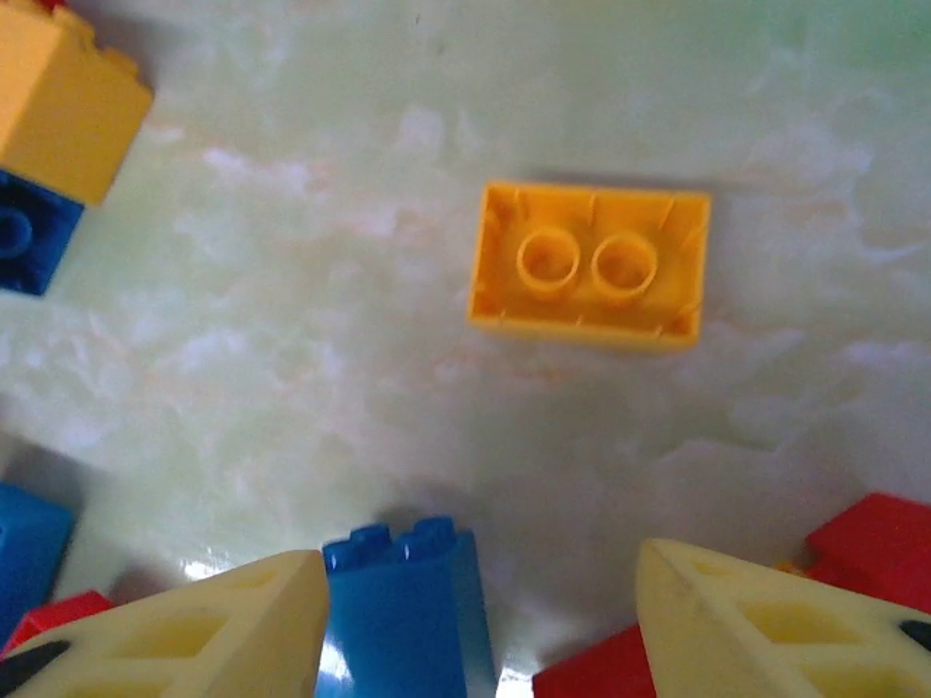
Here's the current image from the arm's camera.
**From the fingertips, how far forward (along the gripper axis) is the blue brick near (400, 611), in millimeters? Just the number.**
8

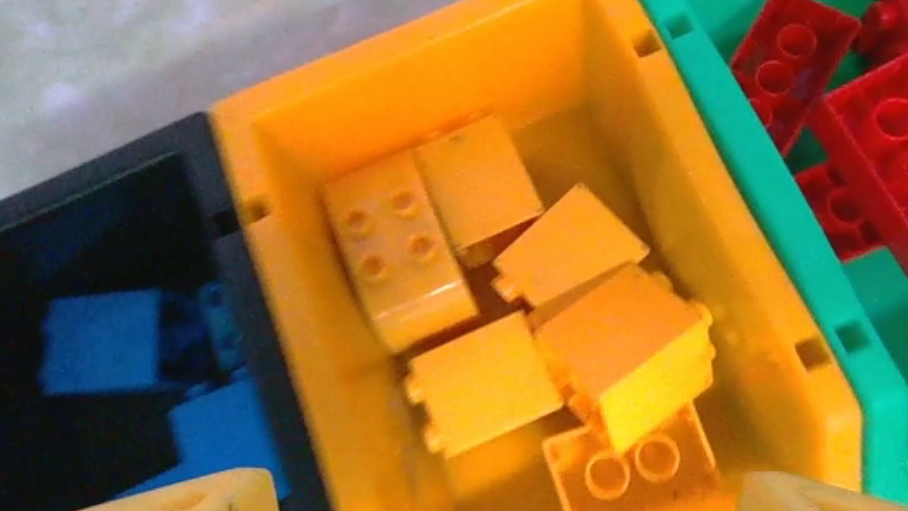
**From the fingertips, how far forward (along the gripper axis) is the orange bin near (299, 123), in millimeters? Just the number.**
117

